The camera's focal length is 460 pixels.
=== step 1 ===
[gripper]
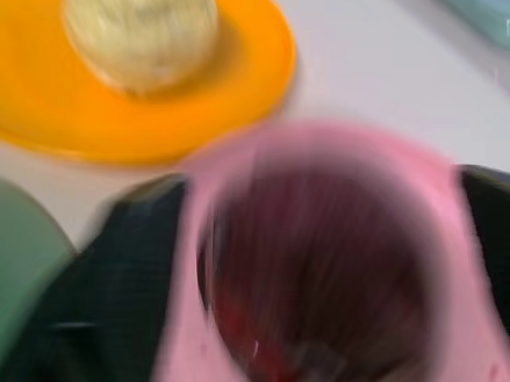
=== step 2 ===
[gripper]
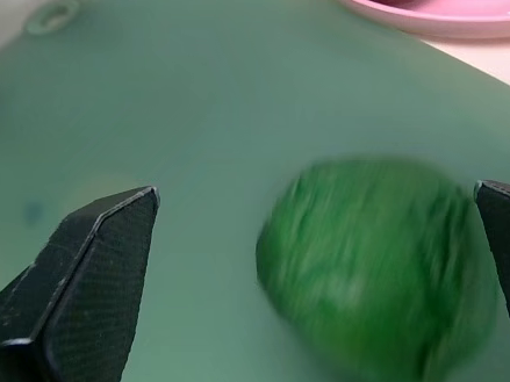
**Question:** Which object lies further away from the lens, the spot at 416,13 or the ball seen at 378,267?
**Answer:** The spot at 416,13

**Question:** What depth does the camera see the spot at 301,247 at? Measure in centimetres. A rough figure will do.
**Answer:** 11cm

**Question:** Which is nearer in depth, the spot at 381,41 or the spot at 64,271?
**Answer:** The spot at 64,271

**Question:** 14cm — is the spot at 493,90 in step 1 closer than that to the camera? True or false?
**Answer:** False

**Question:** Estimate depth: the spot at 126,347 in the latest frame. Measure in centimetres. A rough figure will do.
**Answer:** 8cm

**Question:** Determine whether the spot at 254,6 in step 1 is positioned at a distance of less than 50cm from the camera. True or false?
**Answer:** True

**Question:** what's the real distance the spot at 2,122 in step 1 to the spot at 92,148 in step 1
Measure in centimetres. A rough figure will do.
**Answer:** 4cm

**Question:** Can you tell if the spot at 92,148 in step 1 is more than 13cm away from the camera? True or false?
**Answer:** True

